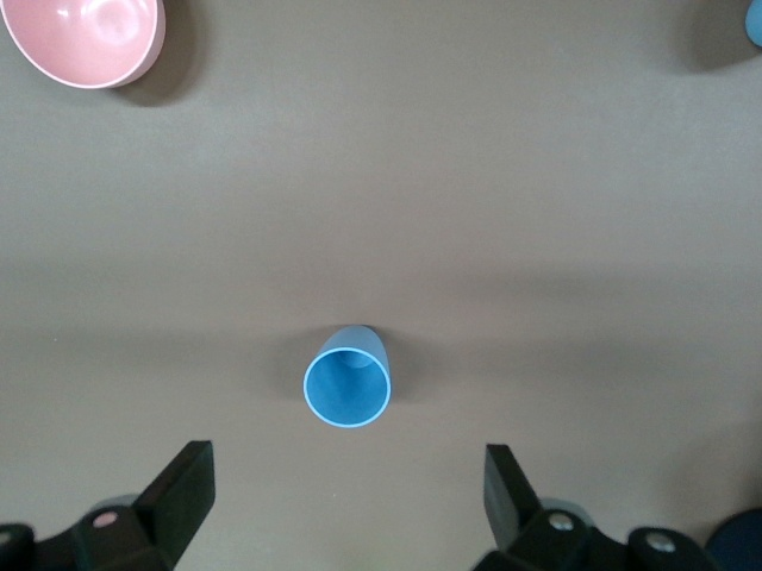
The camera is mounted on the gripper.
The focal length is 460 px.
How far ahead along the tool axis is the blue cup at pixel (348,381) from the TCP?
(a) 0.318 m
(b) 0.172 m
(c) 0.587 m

a

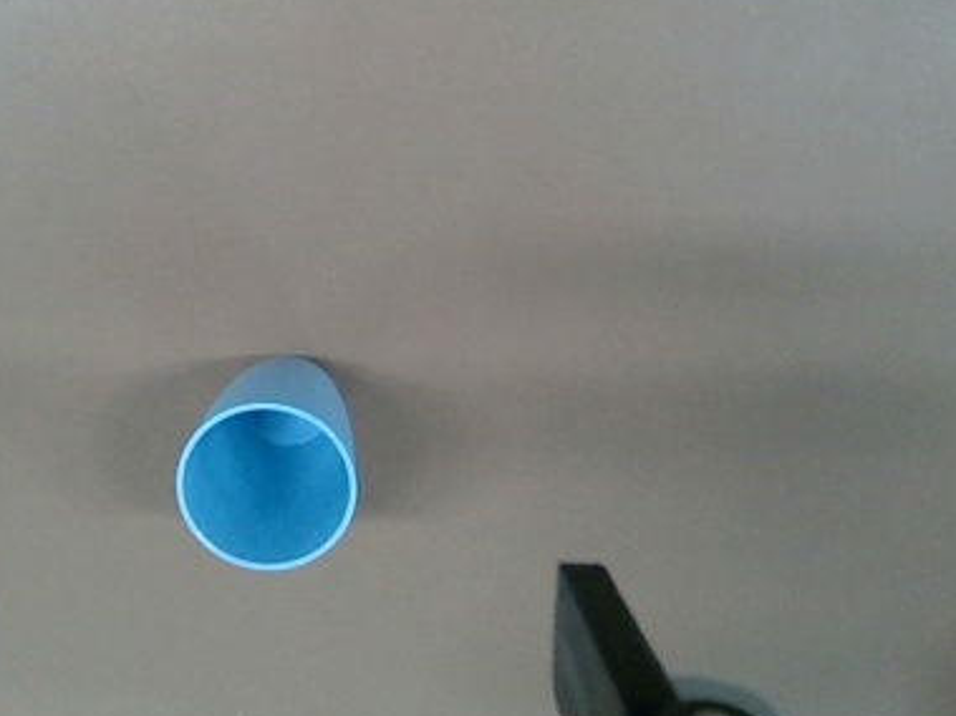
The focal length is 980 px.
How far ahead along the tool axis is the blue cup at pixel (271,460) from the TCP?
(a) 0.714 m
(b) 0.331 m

b

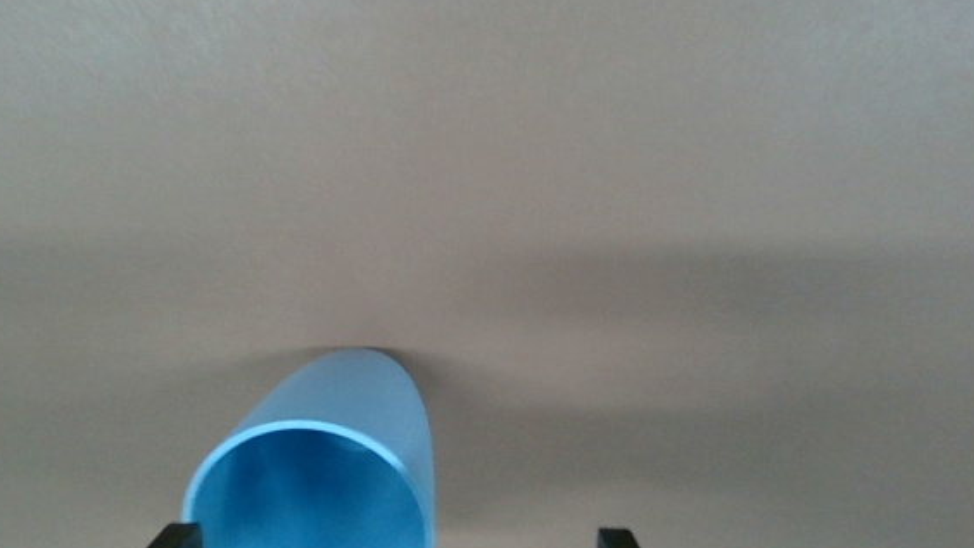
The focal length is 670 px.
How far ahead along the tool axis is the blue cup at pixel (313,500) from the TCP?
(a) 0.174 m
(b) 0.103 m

b

